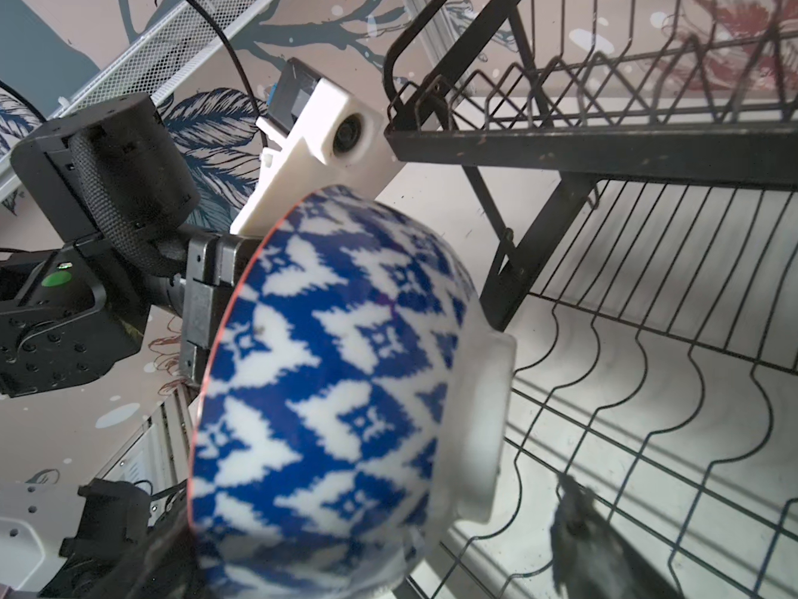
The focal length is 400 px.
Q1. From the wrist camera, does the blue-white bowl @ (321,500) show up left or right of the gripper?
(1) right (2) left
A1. 2

